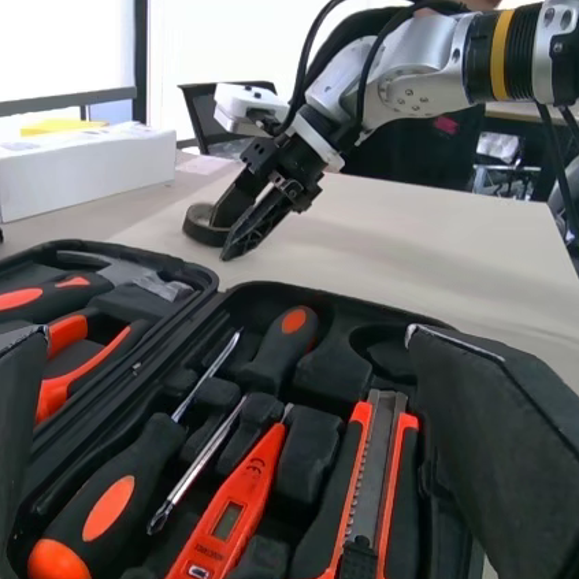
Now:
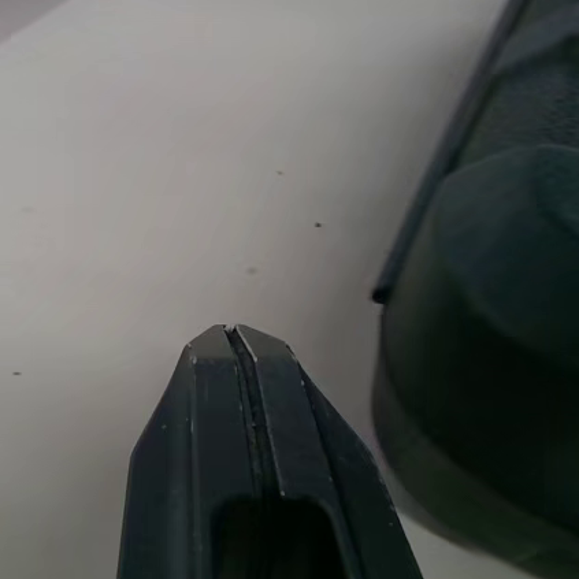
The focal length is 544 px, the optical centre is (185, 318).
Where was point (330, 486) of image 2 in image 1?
on the gripper
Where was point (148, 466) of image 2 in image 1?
on the gripper
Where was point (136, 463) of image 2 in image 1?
on the gripper
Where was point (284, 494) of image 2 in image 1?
on the gripper
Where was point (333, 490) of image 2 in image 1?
on the gripper
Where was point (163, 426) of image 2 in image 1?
on the gripper
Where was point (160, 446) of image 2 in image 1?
on the gripper
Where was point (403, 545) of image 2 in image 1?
on the gripper
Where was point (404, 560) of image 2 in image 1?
on the gripper
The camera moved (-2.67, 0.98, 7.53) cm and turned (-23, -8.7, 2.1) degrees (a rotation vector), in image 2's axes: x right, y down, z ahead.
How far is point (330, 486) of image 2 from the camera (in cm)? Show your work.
Same point in image 1: it moves with the camera, so can't triangulate
Estimated depth: about 6.2 cm
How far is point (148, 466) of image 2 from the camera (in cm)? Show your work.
Same point in image 1: it moves with the camera, so can't triangulate
Estimated depth: about 6.6 cm
